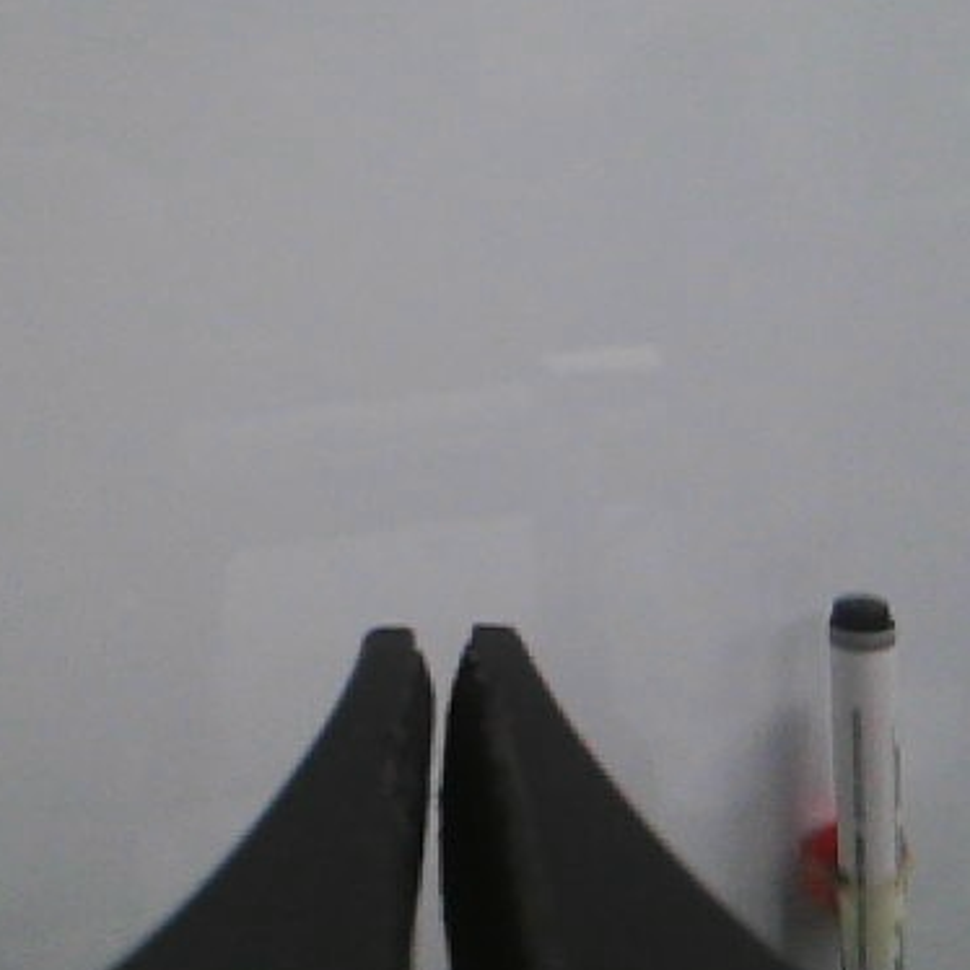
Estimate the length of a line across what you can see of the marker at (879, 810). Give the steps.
Real span ≈ 1.5 cm
Opposite edges: (837, 812), (904, 810)
Span in the image = √((904 − 837)² + (812 − 810)²) = 67 px
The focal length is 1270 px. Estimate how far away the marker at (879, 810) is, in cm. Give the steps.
Depth = focal length × real span ÷ span in the image = 1270 × 1.5 ÷ 67 = 28.4 cm
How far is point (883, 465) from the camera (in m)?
0.321
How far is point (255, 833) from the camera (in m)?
0.079
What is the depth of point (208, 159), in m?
0.261
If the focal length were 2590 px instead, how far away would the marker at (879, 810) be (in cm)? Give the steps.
Depth = focal length × real span ÷ span in the image = 2590 × 1.5 ÷ 67 = 58.0 cm
